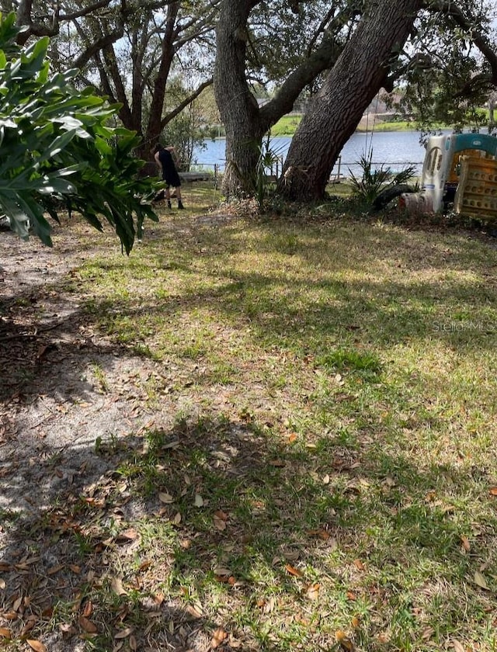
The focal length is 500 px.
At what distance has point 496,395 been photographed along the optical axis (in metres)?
3.46

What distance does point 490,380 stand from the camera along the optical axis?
3.63 meters

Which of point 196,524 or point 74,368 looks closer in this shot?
point 196,524

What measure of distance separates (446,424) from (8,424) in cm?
280

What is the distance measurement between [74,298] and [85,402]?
234 cm

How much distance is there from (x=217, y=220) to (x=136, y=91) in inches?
422

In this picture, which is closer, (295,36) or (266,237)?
(266,237)

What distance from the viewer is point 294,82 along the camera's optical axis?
467 inches

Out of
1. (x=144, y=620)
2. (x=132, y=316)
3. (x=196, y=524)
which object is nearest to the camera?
(x=144, y=620)

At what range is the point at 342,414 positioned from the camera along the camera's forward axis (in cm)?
330

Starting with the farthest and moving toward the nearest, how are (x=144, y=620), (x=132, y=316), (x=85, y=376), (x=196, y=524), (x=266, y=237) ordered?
(x=266, y=237) > (x=132, y=316) > (x=85, y=376) > (x=196, y=524) > (x=144, y=620)

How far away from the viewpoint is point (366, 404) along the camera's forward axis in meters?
3.40

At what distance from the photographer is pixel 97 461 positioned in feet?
9.48

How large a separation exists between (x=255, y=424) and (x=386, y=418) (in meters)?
0.85

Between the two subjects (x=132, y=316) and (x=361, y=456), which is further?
(x=132, y=316)

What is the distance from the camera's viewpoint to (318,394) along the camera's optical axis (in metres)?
3.54

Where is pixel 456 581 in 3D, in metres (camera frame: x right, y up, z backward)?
(0.89, -1.09, -2.13)

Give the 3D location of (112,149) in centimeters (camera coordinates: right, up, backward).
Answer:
(-97, 126, -357)

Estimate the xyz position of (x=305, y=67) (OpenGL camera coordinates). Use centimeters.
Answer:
(135, 610, -1180)

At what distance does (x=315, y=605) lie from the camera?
2043 millimetres

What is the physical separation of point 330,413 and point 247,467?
76 cm

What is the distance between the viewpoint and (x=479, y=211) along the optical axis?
8.16m

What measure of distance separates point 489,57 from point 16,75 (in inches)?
463
